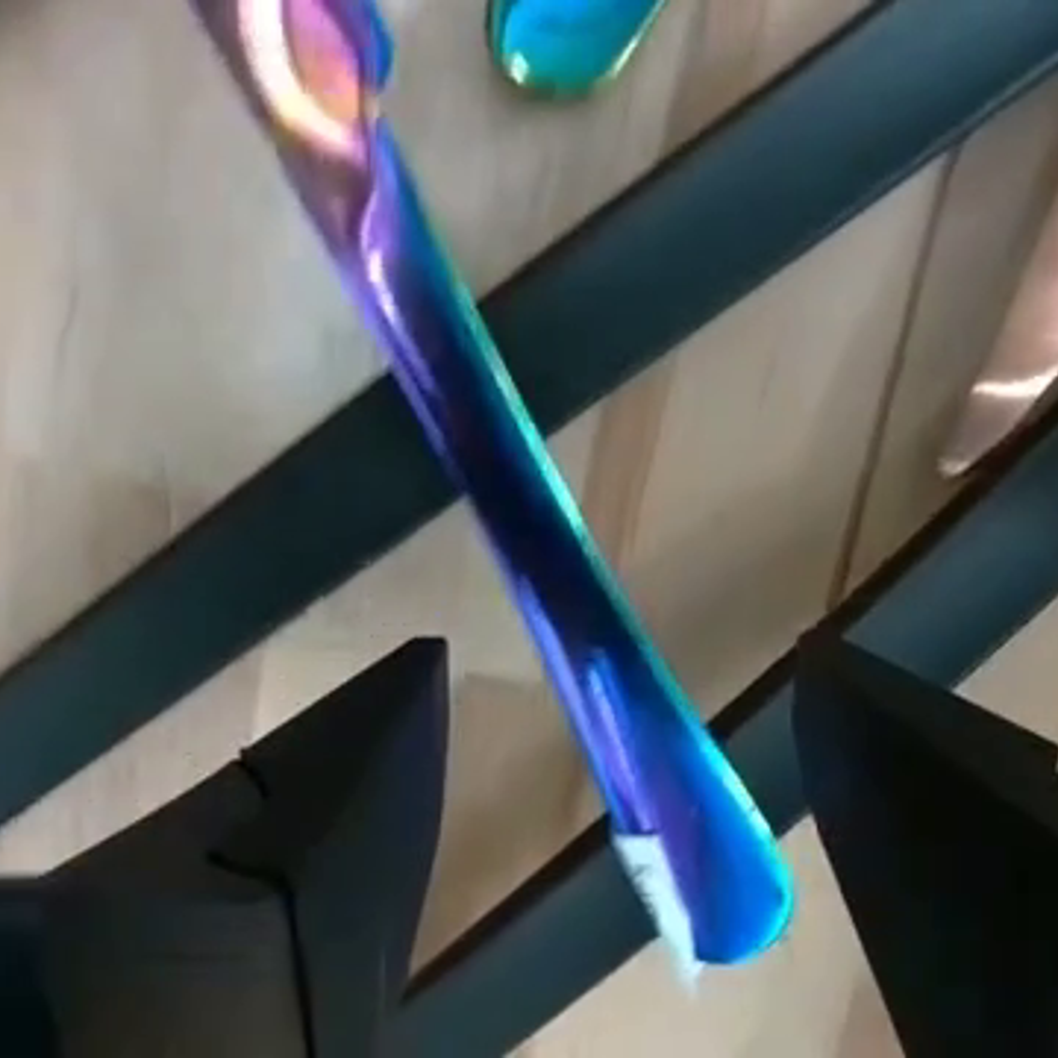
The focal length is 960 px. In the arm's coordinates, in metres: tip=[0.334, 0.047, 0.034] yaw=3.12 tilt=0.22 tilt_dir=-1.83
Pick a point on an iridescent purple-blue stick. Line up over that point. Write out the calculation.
Iridescent purple-blue stick: at (498, 515)
Spot straight below the gripper: (615, 630)
Error right in the picture: about -0.017 m
Error up in the picture: about 0.017 m
Picture right, in the arm's axes = (cos(yaw), sin(yaw)) = (cos(3.12), sin(3.12)) = (-1.000, 0.022)
Picture up, in the arm's axes = (-sin(yaw), cos(yaw)) = (-0.022, -1.000)
Move = error right * picture right + error up * picture up = -0.017 * (-1.000, 0.022) + 0.017 * (-0.022, -1.000) = (0.017, -0.017) m
Target = tip + move = (0.334, 0.047) + (0.017, -0.017) = (0.351, 0.030) m
Distance to move = sqrt(0.017^2 + (-0.017)^2) = 0.024 m
Lined up to begin with (within 0.02 m)? 0.024 >= 0.02, so no
